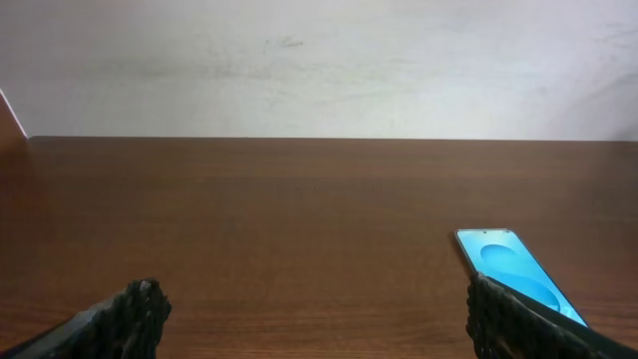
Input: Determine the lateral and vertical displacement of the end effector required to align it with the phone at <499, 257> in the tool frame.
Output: right: 18.9 centimetres, down: 15.0 centimetres
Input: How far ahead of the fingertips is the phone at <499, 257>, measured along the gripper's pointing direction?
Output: approx. 19.7 centimetres
